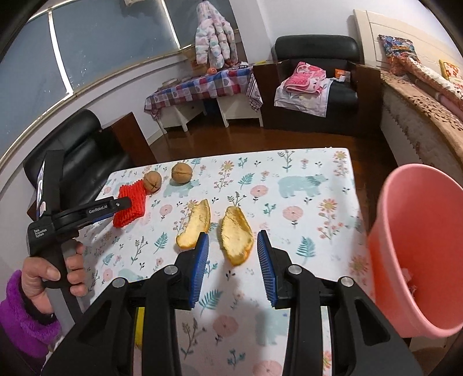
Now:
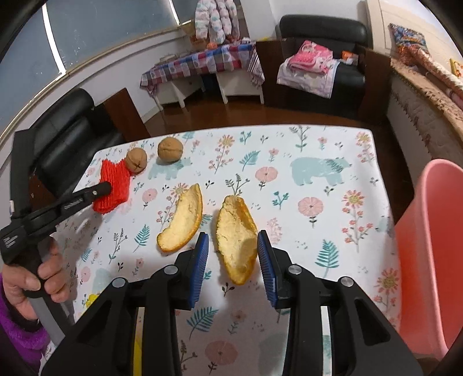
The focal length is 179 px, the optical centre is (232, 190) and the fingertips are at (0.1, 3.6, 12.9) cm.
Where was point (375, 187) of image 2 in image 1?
[346, 195]
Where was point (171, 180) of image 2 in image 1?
[183, 197]
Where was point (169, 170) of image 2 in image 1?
[182, 190]
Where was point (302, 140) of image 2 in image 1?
[287, 162]
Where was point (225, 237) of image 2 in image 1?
[227, 237]
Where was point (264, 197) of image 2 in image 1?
[257, 208]
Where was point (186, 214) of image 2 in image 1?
[197, 222]
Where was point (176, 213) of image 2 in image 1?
[190, 222]
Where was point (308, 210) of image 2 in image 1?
[291, 216]
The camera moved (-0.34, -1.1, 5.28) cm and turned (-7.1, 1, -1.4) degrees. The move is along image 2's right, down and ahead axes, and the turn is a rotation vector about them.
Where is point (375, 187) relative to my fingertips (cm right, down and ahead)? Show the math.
Match in image 1: (346, 195)
Lens distortion: too large to triangulate
Estimated depth ≈ 13.2 cm
Right of the camera ≈ 13.8 cm
Down from the camera ≈ -0.3 cm
Offset = (right, down, depth) − fingertips = (13.8, -0.3, 13.2) − (0.1, 3.6, 12.9) = (13.7, -3.9, 0.3) cm
Would the fingertips close on that exact spot? no
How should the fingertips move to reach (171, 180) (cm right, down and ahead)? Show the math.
Match in image 1: (183, 197)
Lens distortion: small
Corrected for the turn = (183, 197) rotated by (7.1, -1, 1.4) degrees = (180, 174)
Shift in x = 180 − 171 = 9 px, too small to triangulate
Estimated depth ≈ 20.9 cm
Right of the camera ≈ -7.5 cm
Down from the camera ≈ -1.3 cm
Offset = (right, down, depth) − fingertips = (-7.5, -1.3, 20.9) − (0.1, 3.6, 12.9) = (-7.6, -4.9, 8.0) cm
Would the fingertips close on that exact spot? no
